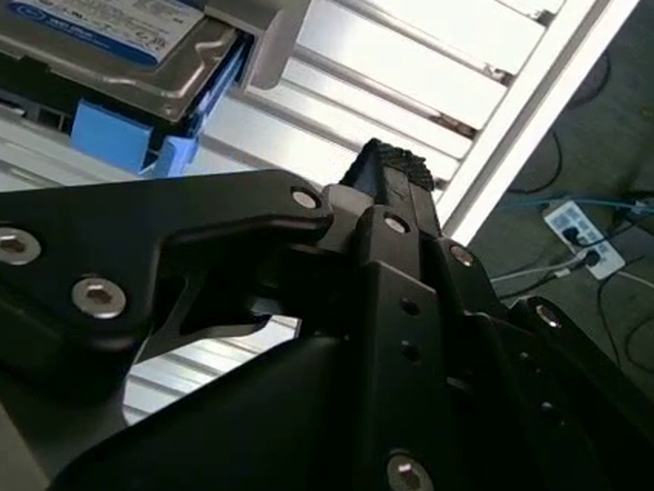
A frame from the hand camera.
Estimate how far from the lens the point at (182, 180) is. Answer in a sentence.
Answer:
Relative to the camera, the point at (182, 180) sits at a depth of 101 millimeters.
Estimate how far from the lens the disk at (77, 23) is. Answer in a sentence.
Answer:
Relative to the camera, the disk at (77, 23) sits at a depth of 242 millimeters.
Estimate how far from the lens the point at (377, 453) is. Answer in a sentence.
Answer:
Relative to the camera, the point at (377, 453) sits at a depth of 66 millimeters.
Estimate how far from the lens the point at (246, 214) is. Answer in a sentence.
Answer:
Relative to the camera, the point at (246, 214) sits at a depth of 101 millimeters.
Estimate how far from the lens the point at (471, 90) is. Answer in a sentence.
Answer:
Relative to the camera, the point at (471, 90) sits at a depth of 361 millimeters.
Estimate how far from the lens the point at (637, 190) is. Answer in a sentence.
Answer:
Relative to the camera, the point at (637, 190) sits at a depth of 1298 millimeters.
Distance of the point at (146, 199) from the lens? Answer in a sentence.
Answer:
The distance from the camera to the point at (146, 199) is 93 millimeters.
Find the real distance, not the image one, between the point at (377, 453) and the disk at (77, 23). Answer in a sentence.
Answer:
The disk at (77, 23) lies at a distance from the point at (377, 453) of about 233 millimeters.
